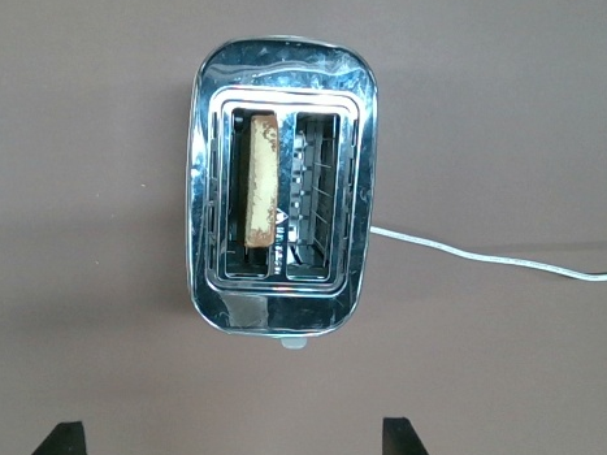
Once the picture is rotated 180 degrees, which would have the smaller top-origin y pixel value, the toast or the toaster? Answer: the toaster
After applying np.flipud to the image, which would appear lower, the toaster or the toast? Answer: the toast
